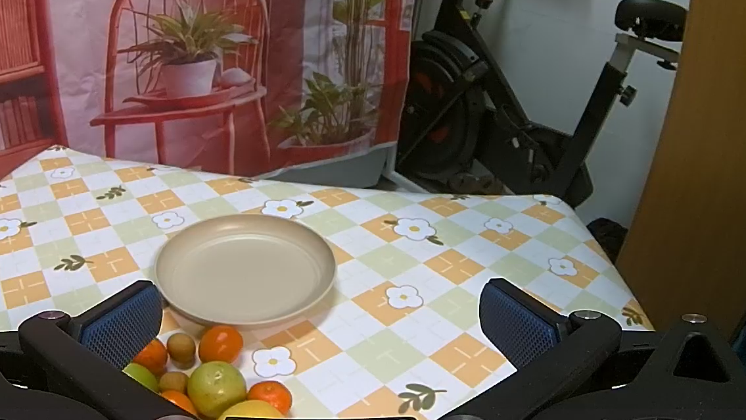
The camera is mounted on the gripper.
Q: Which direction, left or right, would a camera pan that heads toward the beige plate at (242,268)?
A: left
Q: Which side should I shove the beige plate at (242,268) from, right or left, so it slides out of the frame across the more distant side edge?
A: left
